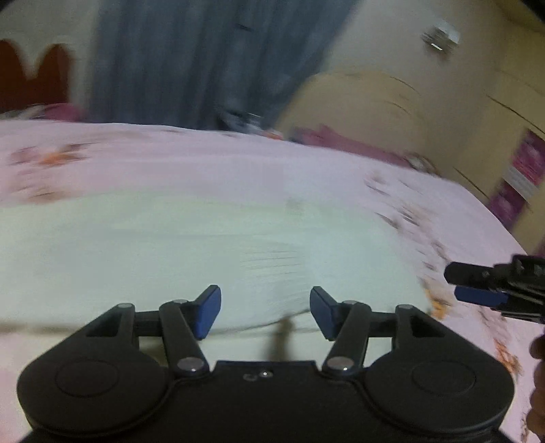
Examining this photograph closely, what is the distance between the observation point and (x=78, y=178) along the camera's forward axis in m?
0.229

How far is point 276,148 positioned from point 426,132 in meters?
1.961

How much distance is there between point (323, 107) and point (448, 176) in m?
1.652

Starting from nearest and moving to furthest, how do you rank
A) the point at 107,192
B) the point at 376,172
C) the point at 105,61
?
the point at 107,192, the point at 376,172, the point at 105,61

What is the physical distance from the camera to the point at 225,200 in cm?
28.0

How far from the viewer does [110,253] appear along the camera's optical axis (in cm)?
17.7

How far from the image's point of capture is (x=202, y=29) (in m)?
0.970

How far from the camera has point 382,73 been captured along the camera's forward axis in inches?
52.95

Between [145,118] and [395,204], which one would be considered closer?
[395,204]

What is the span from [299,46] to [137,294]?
151.0 centimetres

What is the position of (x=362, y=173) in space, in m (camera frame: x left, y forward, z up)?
(-0.194, 0.477, 0.116)

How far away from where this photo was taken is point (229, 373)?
57mm

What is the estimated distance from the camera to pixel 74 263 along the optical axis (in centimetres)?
15.6

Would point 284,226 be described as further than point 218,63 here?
No

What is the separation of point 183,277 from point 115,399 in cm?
14.7

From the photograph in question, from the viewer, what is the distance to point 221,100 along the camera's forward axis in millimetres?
1264

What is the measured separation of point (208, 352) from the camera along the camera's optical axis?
0.484ft

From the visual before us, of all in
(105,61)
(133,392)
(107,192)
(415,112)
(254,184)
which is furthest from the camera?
(415,112)

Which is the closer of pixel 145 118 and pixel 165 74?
pixel 165 74

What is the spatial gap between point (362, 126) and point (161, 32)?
141.6 centimetres

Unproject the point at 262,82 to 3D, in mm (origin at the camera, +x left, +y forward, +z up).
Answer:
(24, 1262, 847)

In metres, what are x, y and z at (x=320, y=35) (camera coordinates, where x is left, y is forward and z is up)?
(-0.313, 1.127, 1.139)

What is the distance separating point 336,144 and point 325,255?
1.421 metres
